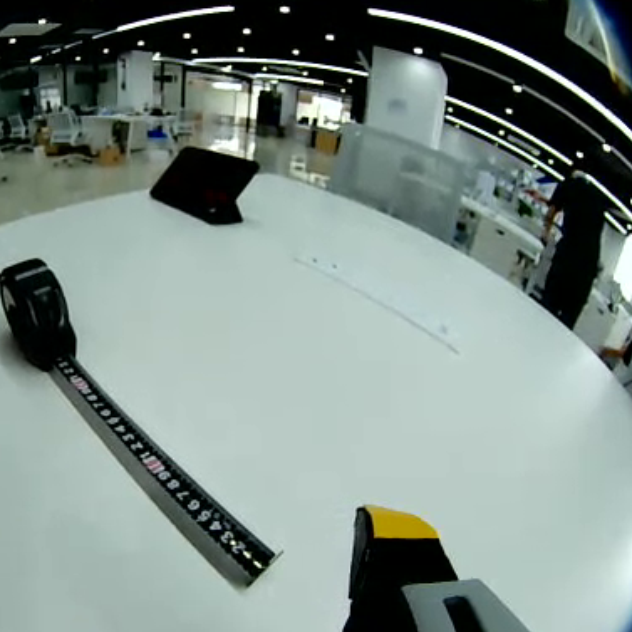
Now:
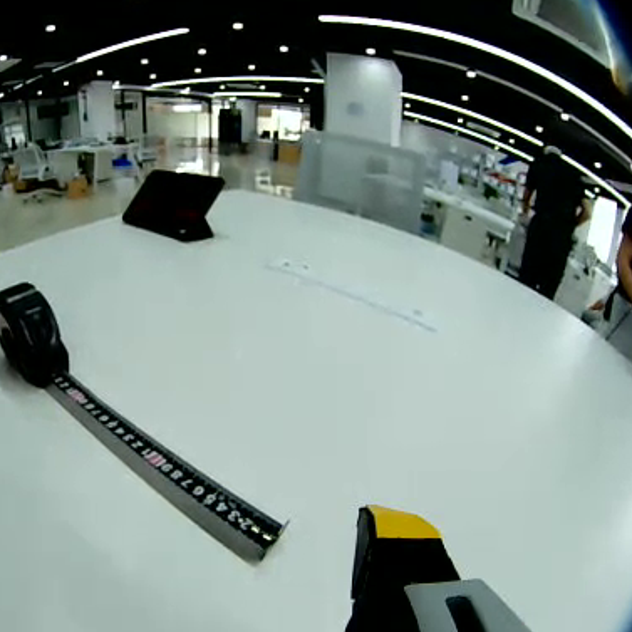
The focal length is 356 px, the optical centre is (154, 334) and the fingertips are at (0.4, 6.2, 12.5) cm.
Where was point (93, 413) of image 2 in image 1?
[94, 405]
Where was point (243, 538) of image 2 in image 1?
[233, 563]
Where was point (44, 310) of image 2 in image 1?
[53, 291]
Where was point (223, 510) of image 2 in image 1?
[217, 529]
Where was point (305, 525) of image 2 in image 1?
[299, 554]
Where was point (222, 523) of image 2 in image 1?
[213, 544]
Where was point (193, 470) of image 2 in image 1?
[191, 481]
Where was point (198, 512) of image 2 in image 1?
[191, 529]
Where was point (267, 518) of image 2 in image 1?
[261, 544]
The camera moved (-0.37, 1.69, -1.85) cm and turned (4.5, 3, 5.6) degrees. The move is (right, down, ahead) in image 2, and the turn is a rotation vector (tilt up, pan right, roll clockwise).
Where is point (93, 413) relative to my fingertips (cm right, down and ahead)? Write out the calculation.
Same point in image 1: (94, 405)
Lens distortion: small
With the camera's turn undone = (94, 405) rotated by (-4.5, -3, -5.6) degrees = (82, 442)
Disparity in y = 442 − 413 = 29 px
Pixels from centre = 442 − 334 = 108 px
Depth = (focal length × move down − pixels from centre × move ahead) ÷ disparity = (356 × 1.69 − 108 × (-1.85)) ÷ 29 = (601.64 − (-199.8)) ÷ 29 = 801.44 ÷ 29 = 27.6 cm
Right of the camera ≈ -4.9 cm
Down from the camera ≈ 6.3 cm
Offset = (right, down, depth) − fingertips = (-4.9, 6.3, 27.6) − (0.4, 6.2, 12.5) = (-5.3, 0.1, 15.1) cm
Is that point where the fingertips would close? no
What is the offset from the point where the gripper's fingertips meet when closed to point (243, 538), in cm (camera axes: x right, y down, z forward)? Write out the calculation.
Same point in image 1: (233, 563)
Lens distortion: too large to triangulate
Depth by eye ≈ 18.5 cm
Right of the camera ≈ 5.4 cm
Down from the camera ≈ 12.3 cm
Offset = (right, down, depth) − fingertips = (5.4, 12.3, 18.5) − (0.4, 6.2, 12.5) = (5.0, 6.1, 6.0) cm
Is that point where the fingertips would close? no
